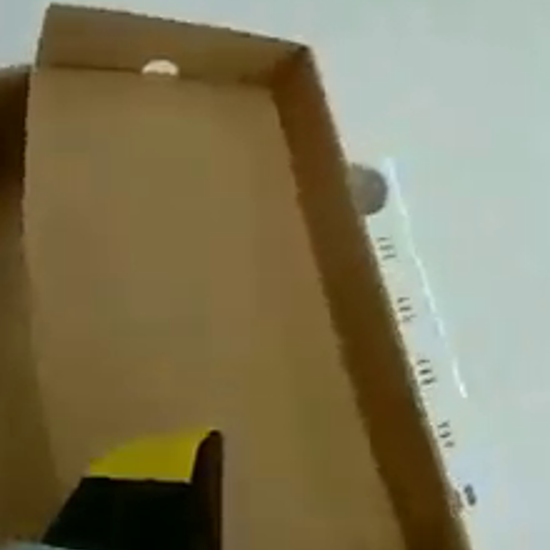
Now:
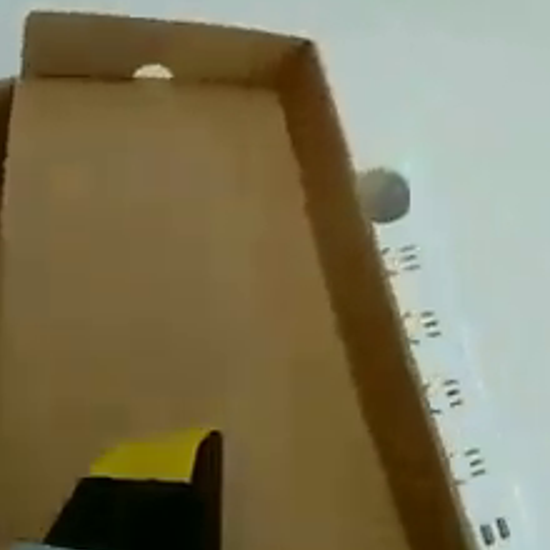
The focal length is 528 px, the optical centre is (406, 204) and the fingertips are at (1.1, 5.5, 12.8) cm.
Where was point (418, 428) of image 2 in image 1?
[402, 403]
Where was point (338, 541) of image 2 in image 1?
[331, 502]
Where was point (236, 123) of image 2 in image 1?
[233, 118]
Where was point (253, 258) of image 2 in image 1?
[253, 246]
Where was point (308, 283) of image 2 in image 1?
[303, 270]
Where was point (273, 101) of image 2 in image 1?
[267, 98]
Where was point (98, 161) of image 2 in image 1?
[112, 150]
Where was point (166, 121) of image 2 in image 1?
[170, 114]
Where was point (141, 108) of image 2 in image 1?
[147, 101]
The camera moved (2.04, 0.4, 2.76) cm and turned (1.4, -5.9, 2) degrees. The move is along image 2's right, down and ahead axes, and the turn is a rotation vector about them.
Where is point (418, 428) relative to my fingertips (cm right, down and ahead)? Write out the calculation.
In image 1: (402, 403)
Lens distortion: significant, but it mostly cancels in the depth
With the camera's turn undone = (402, 403) rotated by (-1.4, 5.9, -2) degrees = (464, 418)
Parallax in x = 464 - 418 = 46 px
Pixels from centre = 464 - 406 = 58 px
Depth = (focal length * move right - pixels from centre * move ahead) / parallax = (528 * 2.04 - 58 * 2.76) / 46 = (1077.12 - 160.08) / 46 = 917.04 / 46 = 19.9 cm
Right of the camera ~ 0.5 cm
Down from the camera ~ 9.1 cm
From the fingertips = (right, down, depth) - fingertips = (0.5, 9.1, 19.9) - (1.1, 5.5, 12.8) = (-0.6, 3.6, 7.1) cm
If I closed now, would that point be between the fingertips? no
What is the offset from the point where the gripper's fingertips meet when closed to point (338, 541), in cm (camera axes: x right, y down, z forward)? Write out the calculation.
In image 1: (331, 502)
Lens distortion: significant, but it mostly cancels in the depth
With the camera's turn undone = (331, 502) rotated by (-1.4, 5.9, -2) degrees = (396, 518)
Parallax in x = 396 - 338 = 58 px
Pixels from centre = 396 - 406 = -10 px
Depth = (focal length * move right - pixels from centre * move ahead) / parallax = (528 * 2.04 - (-10) * 2.76) / 58 = (1077.12 - (-27.6)) / 58 = 1104.72 / 58 = 19.0 cm
Right of the camera ~ -2.9 cm
Down from the camera ~ 14.3 cm
From the fingertips = (right, down, depth) - fingertips = (-2.9, 14.3, 19.0) - (1.1, 5.5, 12.8) = (-4.0, 8.8, 6.2) cm
If I closed now, would that point be between the fingertips? no
